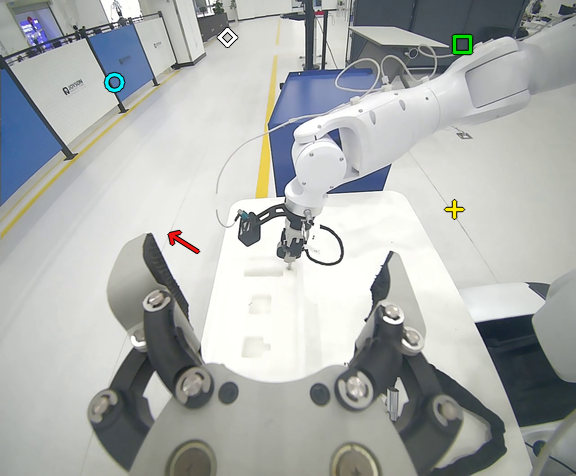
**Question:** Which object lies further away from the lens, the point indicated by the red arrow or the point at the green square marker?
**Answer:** the point at the green square marker

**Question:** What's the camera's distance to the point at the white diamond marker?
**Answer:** 6.06 meters

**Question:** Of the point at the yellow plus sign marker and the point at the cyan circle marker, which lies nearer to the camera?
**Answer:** the point at the yellow plus sign marker

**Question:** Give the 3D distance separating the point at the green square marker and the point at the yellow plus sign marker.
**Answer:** 3.56 meters

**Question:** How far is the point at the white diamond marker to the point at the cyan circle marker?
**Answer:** 4.65 meters

